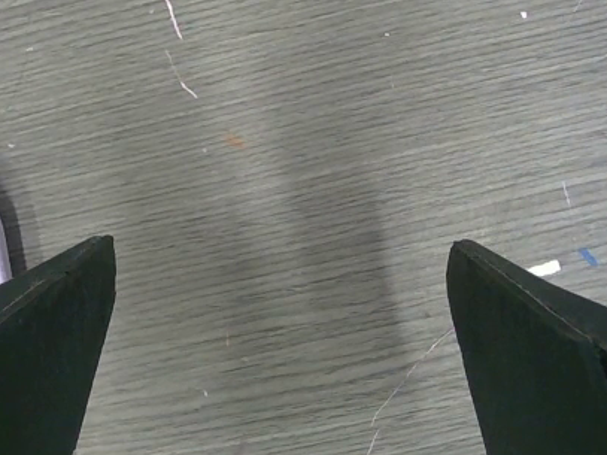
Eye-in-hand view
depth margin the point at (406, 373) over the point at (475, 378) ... 7.2 cm
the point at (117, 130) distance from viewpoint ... 20.3 cm
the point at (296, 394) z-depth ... 20.6 cm
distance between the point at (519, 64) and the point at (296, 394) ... 13.7 cm
